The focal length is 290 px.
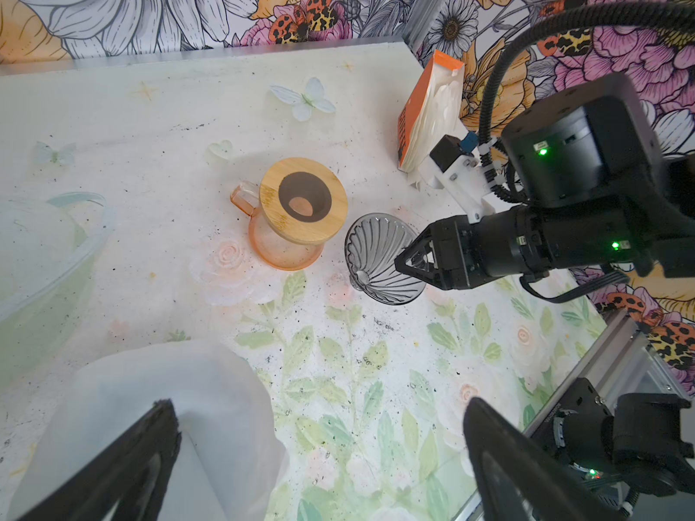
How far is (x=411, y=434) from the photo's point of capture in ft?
1.24

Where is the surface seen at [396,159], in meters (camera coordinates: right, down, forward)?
(0.087, -0.174, 0.542)

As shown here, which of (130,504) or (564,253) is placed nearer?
(130,504)

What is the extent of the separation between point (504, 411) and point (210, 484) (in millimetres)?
414

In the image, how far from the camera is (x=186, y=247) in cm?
34.8

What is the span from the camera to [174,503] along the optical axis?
6.00 inches

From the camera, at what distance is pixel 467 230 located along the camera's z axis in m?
0.29

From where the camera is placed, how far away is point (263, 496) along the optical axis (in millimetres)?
140

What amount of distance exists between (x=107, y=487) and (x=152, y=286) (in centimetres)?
31.0

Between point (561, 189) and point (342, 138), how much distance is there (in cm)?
37.0

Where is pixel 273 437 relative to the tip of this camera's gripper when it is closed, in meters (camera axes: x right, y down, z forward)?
(-0.029, 0.035, 0.052)

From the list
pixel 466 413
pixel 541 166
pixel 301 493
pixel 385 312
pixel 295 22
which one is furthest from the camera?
pixel 295 22

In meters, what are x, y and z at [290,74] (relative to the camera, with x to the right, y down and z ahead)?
(-0.106, -0.319, 0.520)

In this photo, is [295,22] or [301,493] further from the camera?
[295,22]

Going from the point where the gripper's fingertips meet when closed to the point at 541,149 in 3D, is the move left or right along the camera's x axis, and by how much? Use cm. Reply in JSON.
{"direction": "right", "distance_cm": 13.7}

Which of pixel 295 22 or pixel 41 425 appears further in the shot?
pixel 295 22

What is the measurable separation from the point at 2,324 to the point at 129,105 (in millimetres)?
293

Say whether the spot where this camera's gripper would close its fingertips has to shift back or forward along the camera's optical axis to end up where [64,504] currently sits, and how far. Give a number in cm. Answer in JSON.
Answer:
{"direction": "back", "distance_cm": 4.1}

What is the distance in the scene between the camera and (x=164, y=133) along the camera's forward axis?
388 millimetres

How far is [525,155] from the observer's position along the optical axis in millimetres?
212

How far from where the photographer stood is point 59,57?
0.38 m

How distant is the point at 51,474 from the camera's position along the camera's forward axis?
0.12m

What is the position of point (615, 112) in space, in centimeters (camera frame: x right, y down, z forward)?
(15.5, -8.1, 18.2)

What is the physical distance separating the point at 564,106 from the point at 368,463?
364 millimetres

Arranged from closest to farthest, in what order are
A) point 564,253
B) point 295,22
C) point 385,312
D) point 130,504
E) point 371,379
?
point 130,504 < point 564,253 < point 371,379 < point 385,312 < point 295,22

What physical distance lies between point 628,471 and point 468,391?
0.17 meters

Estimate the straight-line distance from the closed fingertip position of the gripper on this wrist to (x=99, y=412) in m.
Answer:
0.12
